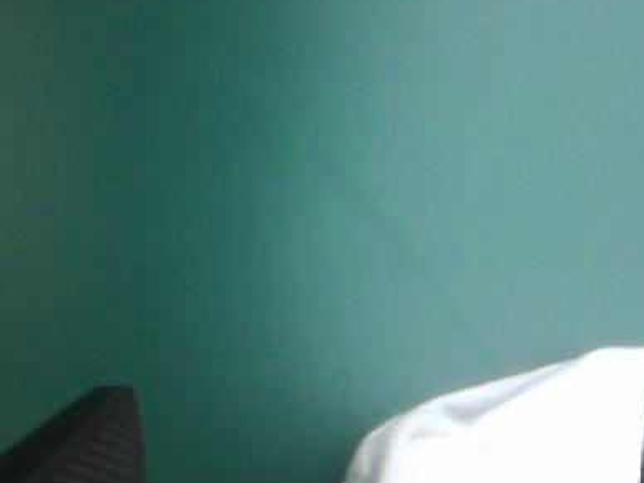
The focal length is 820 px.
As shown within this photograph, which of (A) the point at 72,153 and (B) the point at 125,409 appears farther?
(A) the point at 72,153

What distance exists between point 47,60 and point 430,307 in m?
0.127

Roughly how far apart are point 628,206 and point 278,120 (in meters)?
0.101

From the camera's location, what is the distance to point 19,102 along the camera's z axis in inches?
9.26

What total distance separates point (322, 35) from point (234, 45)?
2.5 cm

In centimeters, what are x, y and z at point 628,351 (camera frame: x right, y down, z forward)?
(8.0, 2.9, 21.0)

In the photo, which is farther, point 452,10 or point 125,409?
point 452,10

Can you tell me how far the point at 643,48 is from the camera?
0.232m

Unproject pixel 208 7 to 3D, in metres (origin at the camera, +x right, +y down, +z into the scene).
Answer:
(-0.032, -0.068, 0.240)

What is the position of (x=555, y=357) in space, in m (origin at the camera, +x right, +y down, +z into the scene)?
(0.062, 0.031, 0.213)

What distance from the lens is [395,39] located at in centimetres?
23.5

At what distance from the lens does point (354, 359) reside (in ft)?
0.706

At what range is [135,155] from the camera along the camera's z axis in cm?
23.0

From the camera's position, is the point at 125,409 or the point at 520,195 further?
the point at 520,195

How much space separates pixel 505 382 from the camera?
0.211 meters

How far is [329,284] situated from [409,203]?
3.1 centimetres

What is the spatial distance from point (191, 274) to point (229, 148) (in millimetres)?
37

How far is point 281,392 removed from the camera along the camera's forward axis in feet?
0.703

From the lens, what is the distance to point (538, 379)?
0.682ft

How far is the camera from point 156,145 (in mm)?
231

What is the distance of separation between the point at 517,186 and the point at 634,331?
5.0 centimetres
